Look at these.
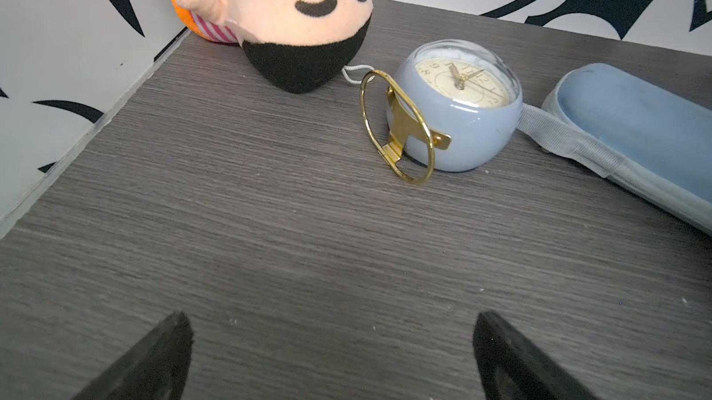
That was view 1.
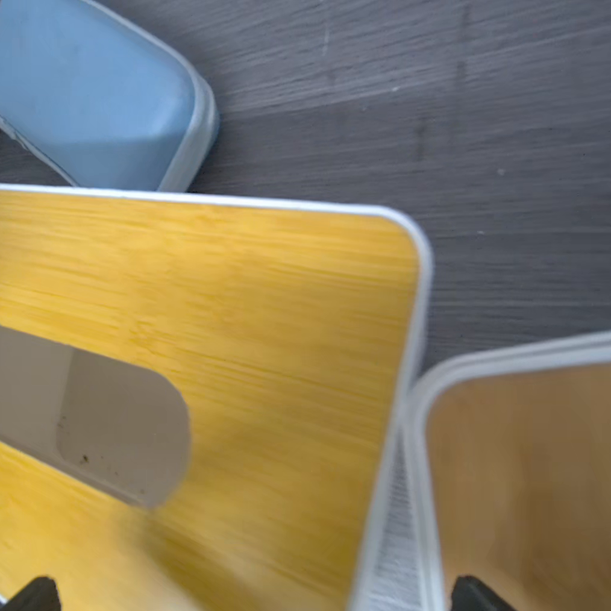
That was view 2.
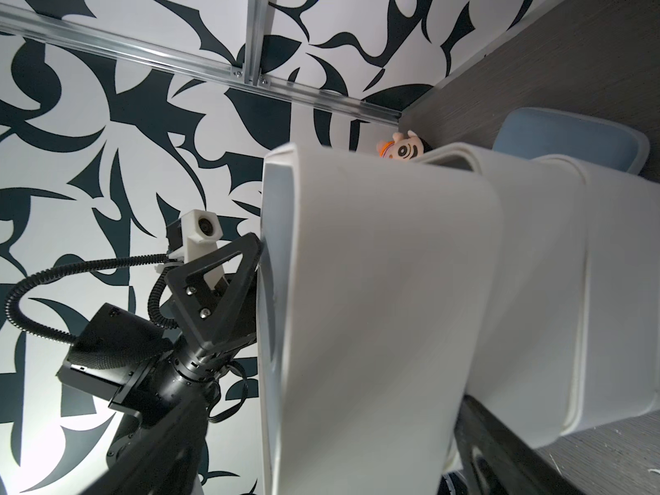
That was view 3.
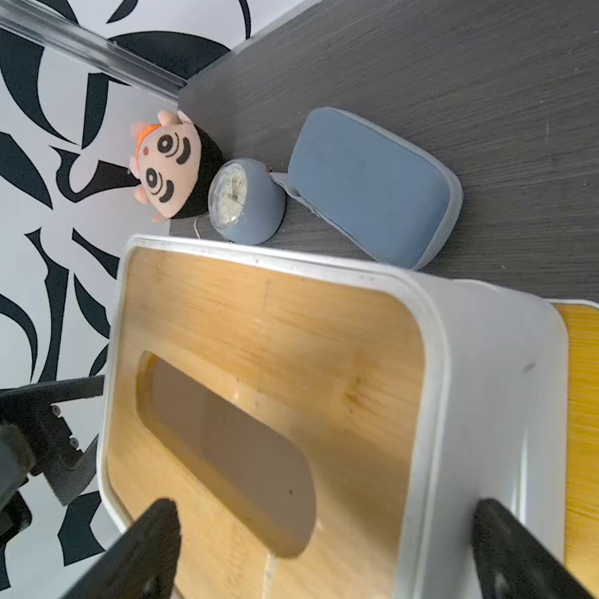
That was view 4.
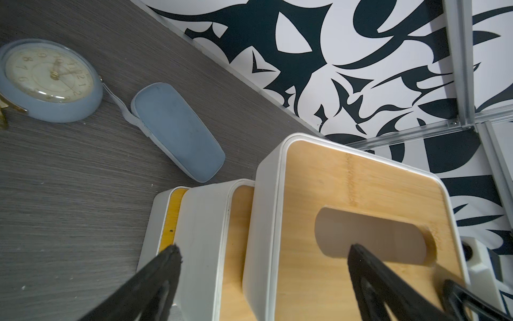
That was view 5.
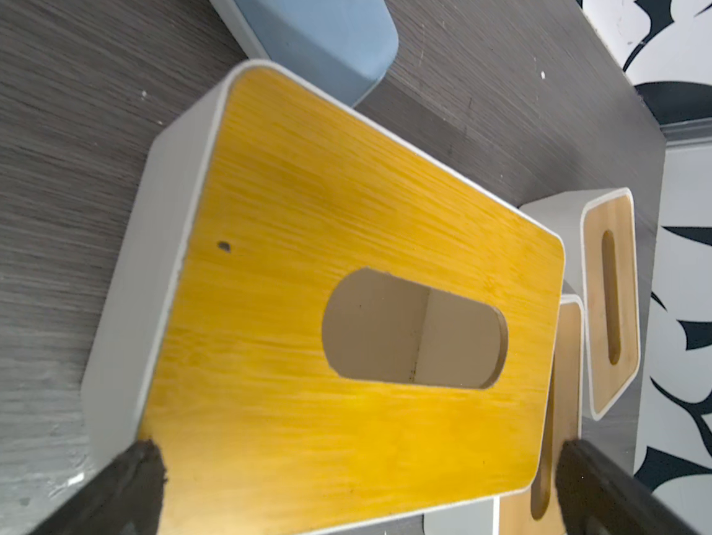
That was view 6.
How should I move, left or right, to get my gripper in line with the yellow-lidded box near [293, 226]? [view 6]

left

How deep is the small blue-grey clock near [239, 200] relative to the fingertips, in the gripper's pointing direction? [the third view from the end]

about 13.9 inches

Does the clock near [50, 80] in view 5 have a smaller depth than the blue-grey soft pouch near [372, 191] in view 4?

yep

